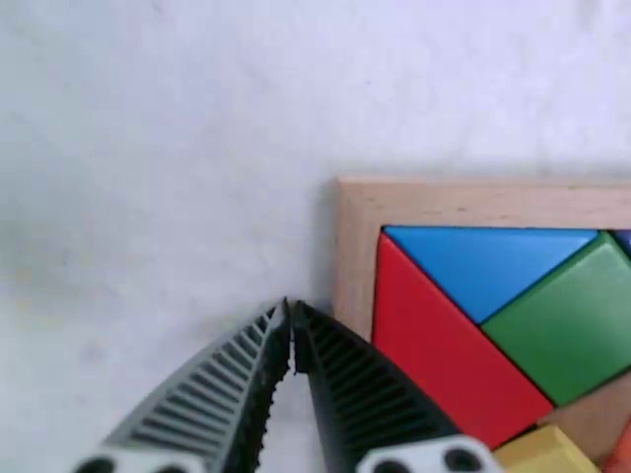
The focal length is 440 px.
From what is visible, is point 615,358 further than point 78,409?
No

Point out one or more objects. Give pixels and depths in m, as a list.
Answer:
- white table [147, 148]: 0.100 m
- wooden tray [354, 256]: 0.103 m
- light blue triangle [484, 260]: 0.100 m
- green square [573, 330]: 0.104 m
- red triangle [445, 345]: 0.107 m

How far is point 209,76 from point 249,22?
14mm

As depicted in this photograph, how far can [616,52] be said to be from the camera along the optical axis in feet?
0.30

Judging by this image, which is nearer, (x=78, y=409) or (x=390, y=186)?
(x=390, y=186)

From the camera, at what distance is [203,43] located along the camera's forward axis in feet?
0.30

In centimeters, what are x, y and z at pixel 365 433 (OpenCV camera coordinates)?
(0.9, 3.6, 8.2)

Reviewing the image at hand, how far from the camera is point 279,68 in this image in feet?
0.31

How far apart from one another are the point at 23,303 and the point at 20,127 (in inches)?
1.77

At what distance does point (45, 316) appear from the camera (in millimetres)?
116

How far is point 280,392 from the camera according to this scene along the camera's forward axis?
0.12m

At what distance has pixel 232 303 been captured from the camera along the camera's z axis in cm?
11.5

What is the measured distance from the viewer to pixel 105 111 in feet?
0.32

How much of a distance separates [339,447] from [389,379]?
0.063ft

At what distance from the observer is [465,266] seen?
101 mm

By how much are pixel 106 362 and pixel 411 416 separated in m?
0.08

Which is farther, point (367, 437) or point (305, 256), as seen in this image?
point (305, 256)

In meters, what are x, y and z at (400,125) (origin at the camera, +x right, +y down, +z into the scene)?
(0.019, -0.025, 0.098)
